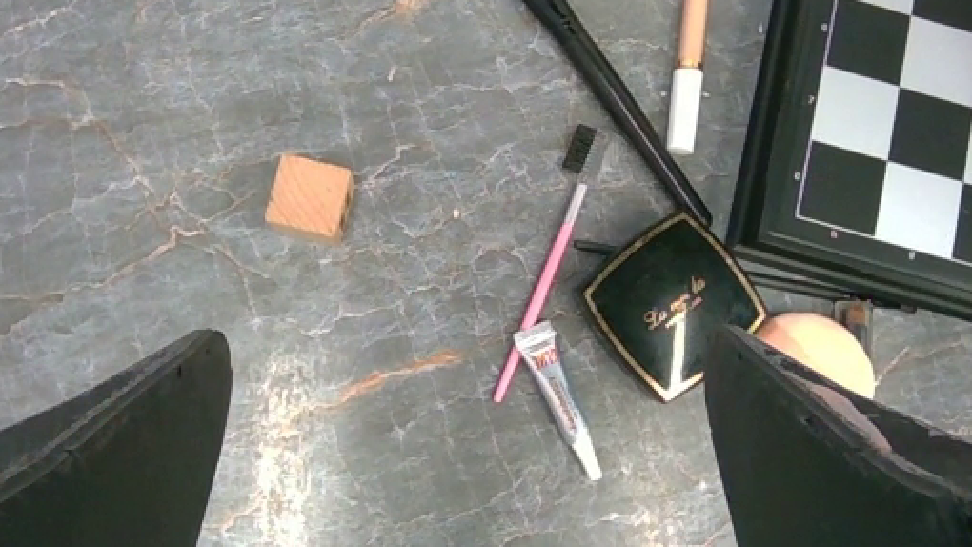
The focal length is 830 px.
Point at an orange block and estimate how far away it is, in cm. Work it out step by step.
Pixel: (309, 195)
Opposite edges: (271, 187), (350, 207)
Size in the image = √((350 - 271)² + (207 - 187)²) = 81 px
Real size ≈ 3.4 cm
Depth = focal length × real size / size in the image = 830 × 3.4 / 81 = 34.8 cm
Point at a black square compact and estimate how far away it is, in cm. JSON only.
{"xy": [673, 334], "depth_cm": 35.2}
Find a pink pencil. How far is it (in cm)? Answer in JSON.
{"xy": [546, 283], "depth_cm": 36.9}
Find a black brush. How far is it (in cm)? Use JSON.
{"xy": [578, 42], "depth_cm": 38.2}
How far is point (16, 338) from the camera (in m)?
0.350
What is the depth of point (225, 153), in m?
0.371
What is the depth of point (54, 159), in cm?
36.4
